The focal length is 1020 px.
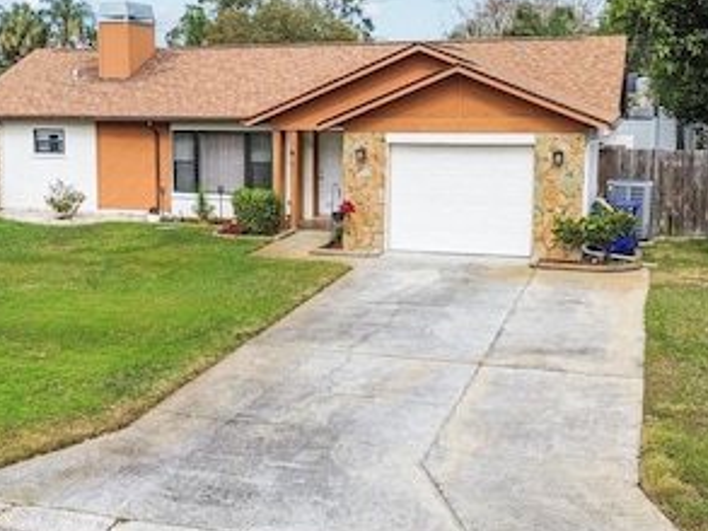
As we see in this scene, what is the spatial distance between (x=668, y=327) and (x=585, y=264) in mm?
4318

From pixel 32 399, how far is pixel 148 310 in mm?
3866

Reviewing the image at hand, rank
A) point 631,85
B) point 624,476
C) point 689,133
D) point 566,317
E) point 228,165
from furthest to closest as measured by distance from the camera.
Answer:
point 631,85
point 689,133
point 228,165
point 566,317
point 624,476

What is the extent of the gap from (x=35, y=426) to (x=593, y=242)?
1059 cm

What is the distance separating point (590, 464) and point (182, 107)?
1491cm

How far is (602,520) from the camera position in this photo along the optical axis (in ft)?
22.0

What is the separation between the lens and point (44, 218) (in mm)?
21600

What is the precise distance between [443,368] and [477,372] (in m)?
0.34

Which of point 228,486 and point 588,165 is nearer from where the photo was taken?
point 228,486

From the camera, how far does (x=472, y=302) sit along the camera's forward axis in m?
13.5

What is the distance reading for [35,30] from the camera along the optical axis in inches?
1877

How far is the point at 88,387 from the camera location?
29.7 ft

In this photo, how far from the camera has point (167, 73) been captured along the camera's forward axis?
22650 mm

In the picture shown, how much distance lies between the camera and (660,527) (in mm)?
6618

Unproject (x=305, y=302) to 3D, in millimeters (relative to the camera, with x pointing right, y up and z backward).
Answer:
(-635, -481, -13254)

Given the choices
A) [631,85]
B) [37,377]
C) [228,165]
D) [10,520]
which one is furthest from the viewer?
[631,85]

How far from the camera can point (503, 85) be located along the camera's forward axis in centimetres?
1632

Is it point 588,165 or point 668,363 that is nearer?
point 668,363

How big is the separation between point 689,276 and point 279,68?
1041 cm

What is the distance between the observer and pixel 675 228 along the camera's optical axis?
19692 mm

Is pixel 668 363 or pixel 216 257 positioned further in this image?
pixel 216 257

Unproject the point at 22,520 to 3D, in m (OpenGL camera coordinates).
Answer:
(-2.09, -1.62, -6.32)

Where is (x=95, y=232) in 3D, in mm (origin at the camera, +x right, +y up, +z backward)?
(-5015, 627, -19401)
